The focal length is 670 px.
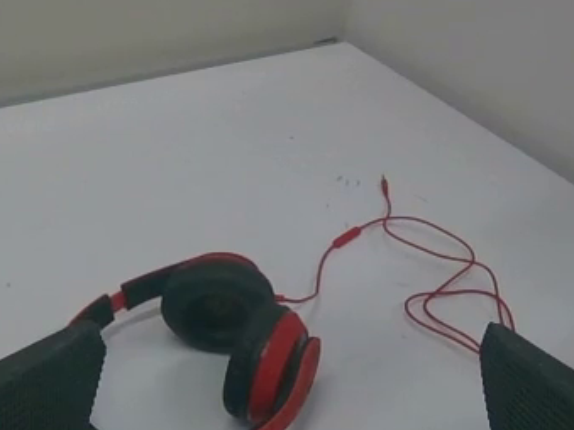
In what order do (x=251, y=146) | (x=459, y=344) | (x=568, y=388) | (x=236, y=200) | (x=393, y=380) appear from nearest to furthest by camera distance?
(x=568, y=388), (x=393, y=380), (x=459, y=344), (x=236, y=200), (x=251, y=146)

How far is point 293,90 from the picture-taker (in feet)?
3.083

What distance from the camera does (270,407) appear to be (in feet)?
1.497

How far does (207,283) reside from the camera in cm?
49.9

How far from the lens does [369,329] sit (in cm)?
59.7

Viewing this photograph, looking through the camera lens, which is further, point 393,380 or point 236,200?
point 236,200

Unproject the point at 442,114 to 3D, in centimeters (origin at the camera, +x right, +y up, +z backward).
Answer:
(22.7, 14.6, -97.1)

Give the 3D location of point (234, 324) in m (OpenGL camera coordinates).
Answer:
(-0.042, -0.088, -0.530)

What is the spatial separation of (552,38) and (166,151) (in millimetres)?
529

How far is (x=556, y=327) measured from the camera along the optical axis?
0.647 meters

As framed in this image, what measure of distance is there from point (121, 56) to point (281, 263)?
409 mm

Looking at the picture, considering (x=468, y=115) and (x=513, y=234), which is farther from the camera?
(x=468, y=115)

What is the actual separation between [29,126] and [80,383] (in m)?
0.676

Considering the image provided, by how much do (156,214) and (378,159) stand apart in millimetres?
303

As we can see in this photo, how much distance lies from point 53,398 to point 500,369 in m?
0.087

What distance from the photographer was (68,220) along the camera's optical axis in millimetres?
640

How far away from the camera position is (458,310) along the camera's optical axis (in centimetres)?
64.0

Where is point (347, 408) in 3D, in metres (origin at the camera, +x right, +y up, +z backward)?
(0.049, -0.156, -0.524)

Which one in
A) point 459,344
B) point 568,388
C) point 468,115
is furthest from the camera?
point 468,115

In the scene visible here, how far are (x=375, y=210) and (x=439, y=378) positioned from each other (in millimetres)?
236

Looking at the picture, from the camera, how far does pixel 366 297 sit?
24.87 inches

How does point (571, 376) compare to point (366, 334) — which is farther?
point (366, 334)

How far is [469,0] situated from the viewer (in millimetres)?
963
